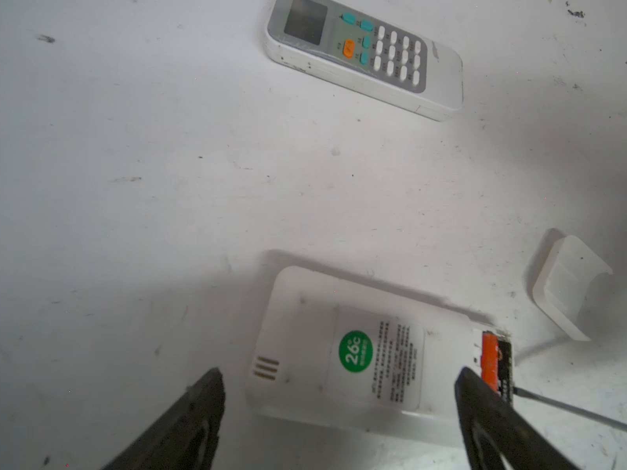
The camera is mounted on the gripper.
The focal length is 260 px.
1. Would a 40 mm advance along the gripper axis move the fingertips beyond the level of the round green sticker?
Yes.
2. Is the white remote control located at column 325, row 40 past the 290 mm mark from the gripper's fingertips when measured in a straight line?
No.
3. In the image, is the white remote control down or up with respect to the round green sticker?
Up.
